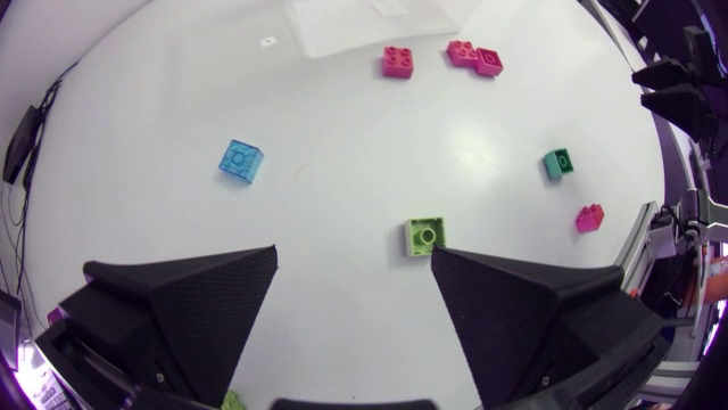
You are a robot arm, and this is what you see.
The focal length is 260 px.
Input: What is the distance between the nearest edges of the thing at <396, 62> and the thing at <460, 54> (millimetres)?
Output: 59 mm
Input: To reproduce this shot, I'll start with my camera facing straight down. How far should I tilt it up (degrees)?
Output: 12°
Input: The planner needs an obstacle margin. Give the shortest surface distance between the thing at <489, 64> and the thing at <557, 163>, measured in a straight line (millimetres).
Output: 120 mm
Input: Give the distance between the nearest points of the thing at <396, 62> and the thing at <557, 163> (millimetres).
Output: 191 mm
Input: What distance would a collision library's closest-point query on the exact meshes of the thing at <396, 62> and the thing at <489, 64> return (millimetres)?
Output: 91 mm
